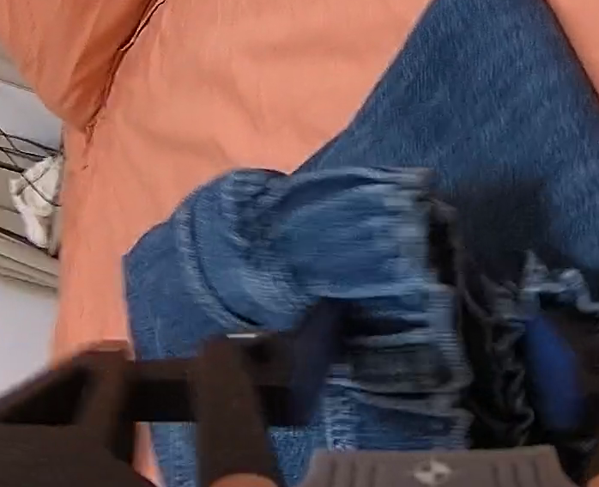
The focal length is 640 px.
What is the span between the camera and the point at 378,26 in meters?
0.276

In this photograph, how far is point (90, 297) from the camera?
803mm

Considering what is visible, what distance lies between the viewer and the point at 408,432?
13.1 centimetres

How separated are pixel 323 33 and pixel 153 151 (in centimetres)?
33.2

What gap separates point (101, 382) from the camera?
0.286ft

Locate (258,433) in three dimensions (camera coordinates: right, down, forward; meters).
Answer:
(-0.006, 0.023, 0.074)

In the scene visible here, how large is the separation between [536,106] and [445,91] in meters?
0.037

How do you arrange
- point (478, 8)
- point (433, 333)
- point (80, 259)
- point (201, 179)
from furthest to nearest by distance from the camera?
1. point (80, 259)
2. point (201, 179)
3. point (478, 8)
4. point (433, 333)

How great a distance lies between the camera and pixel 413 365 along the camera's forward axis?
0.425ft

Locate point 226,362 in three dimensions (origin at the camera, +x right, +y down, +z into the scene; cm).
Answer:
(-1.1, 1.7, 9.2)

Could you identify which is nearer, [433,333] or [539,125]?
[433,333]

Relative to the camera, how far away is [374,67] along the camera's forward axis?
0.900 feet

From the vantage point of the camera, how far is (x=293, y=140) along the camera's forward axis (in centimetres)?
33.7

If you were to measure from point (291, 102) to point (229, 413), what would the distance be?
11.22 inches

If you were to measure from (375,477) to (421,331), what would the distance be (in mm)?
69

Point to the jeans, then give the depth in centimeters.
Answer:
[495, 105], 17.6 centimeters

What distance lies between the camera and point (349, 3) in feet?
0.992
